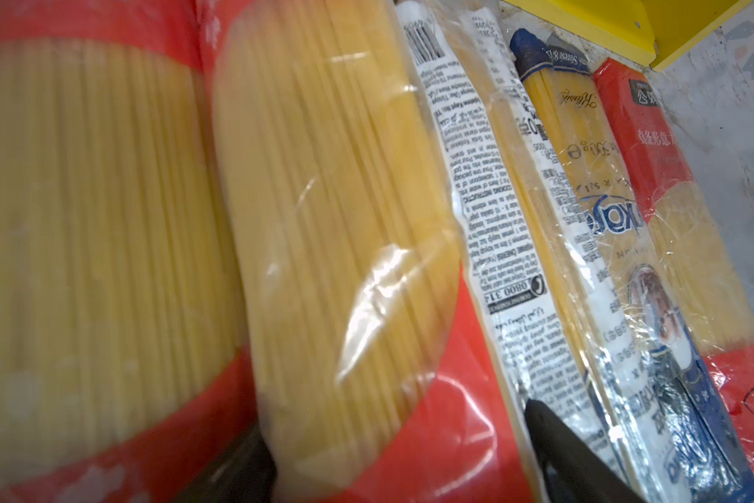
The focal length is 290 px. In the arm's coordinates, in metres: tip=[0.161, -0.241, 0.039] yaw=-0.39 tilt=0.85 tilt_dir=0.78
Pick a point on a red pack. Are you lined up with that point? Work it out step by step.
Red pack: pixel (743, 369)
Spot straight below the gripper: (402, 424)
Gap right in the image ~ 0.234 m
Gap up in the image ~ 0.010 m
Image right, in the arm's axes = (cos(yaw), sin(yaw)) = (cos(-0.39), sin(-0.39)) = (0.925, -0.380)
Image up, in the arm's axes = (-sin(yaw), cos(yaw)) = (0.380, 0.925)
Move = gap right * image right + gap up * image up = 0.234 * (0.925, -0.380) + 0.010 * (0.380, 0.925) = (0.220, -0.080) m
New position = tip + move = (0.161, -0.241) + (0.220, -0.080) = (0.381, -0.321) m
Distance to move = sqrt(0.220**2 + (-0.080)**2) = 0.234 m
Lined up (within 0.02 m)? 0.234 >= 0.02, so no
